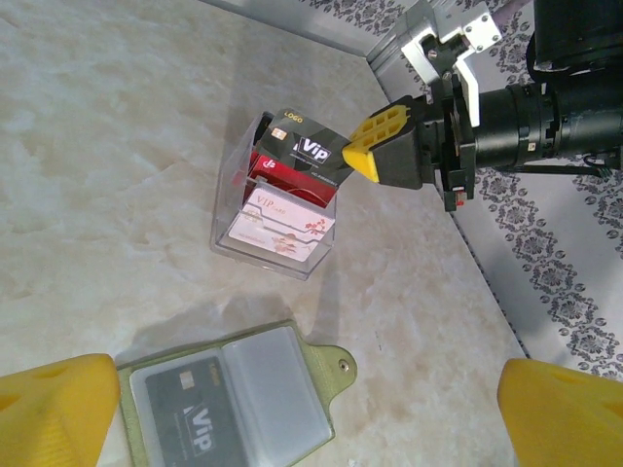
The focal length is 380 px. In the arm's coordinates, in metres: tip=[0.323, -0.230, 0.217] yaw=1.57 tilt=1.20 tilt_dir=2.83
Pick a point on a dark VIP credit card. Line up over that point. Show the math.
Dark VIP credit card: at (198, 432)
Spot straight below the gripper: (94, 456)
Offset right in the image ≈ 0.057 m
Offset up in the image ≈ 0.017 m
Image right, in the arm's axes = (cos(yaw), sin(yaw)) = (cos(1.57), sin(1.57)) = (0.001, 1.000)
Image up, in the arm's axes = (-sin(yaw), cos(yaw)) = (-1.000, 0.001)
Move = offset right × image right + offset up × image up = 0.057 × (0.001, 1.000) + 0.017 × (-1.000, 0.001) = (-0.017, 0.057) m
Target = tip + move = (0.323, -0.230) + (-0.017, 0.057) = (0.306, -0.173) m
Distance to move = √((-0.017)² + 0.057²) = 0.059 m
Lined up already (within 0.02 m)? 0.059 ≥ 0.02, so no
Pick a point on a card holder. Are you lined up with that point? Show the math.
Card holder: at (238, 401)
Spot straight below the gripper: (94, 456)
Offset right in the image ≈ 0.084 m
Offset up in the image ≈ 0.040 m
Image right, in the arm's axes = (cos(yaw), sin(yaw)) = (cos(1.57), sin(1.57)) = (0.001, 1.000)
Image up, in the arm's axes = (-sin(yaw), cos(yaw)) = (-1.000, 0.001)
Move = offset right × image right + offset up × image up = 0.084 × (0.001, 1.000) + 0.040 × (-1.000, 0.001) = (-0.040, 0.084) m
Target = tip + move = (0.323, -0.230) + (-0.040, 0.084) = (0.283, -0.146) m
Distance to move = √((-0.040)² + 0.084²) = 0.093 m
Lined up (within 0.02 m)? 0.093 ≥ 0.02, so no
